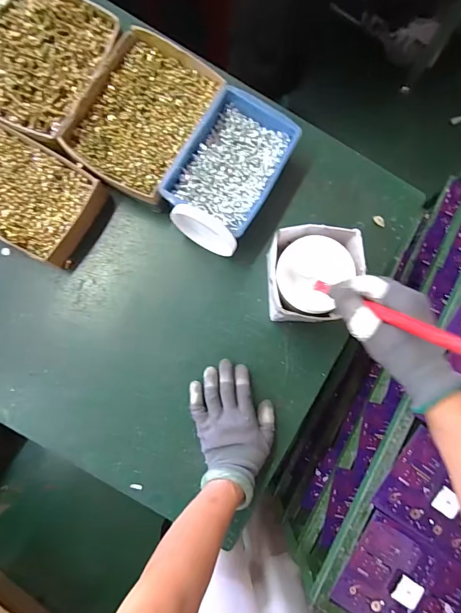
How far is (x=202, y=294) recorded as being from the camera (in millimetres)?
556

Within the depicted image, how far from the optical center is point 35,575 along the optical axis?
1.345m

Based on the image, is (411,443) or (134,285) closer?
(411,443)

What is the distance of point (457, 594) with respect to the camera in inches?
16.94

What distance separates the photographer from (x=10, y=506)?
129.4 cm

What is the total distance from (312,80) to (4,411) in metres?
1.495

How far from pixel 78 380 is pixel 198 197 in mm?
329

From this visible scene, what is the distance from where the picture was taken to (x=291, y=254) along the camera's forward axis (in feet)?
1.726

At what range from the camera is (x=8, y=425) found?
529 mm

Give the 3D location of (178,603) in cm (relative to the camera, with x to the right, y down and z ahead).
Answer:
(-4.2, 24.1, 27.7)

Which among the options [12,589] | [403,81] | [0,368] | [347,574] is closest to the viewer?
[347,574]

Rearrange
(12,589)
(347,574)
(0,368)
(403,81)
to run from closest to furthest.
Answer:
1. (347,574)
2. (0,368)
3. (12,589)
4. (403,81)

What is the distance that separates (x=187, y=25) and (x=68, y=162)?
0.924 metres

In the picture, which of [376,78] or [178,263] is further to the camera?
[376,78]

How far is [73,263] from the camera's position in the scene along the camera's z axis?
1.834 feet

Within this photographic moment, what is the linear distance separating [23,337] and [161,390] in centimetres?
21.8

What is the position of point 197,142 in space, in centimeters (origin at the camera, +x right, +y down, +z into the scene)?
(-4.7, -24.2, 54.2)

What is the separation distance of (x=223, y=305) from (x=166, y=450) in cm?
23.5

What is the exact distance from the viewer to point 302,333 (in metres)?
0.551

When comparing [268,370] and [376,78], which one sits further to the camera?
[376,78]

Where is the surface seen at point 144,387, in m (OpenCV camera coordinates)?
(-0.128, 0.123, 0.537)

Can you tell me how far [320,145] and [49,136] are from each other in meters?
0.408

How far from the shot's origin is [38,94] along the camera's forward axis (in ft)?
1.810
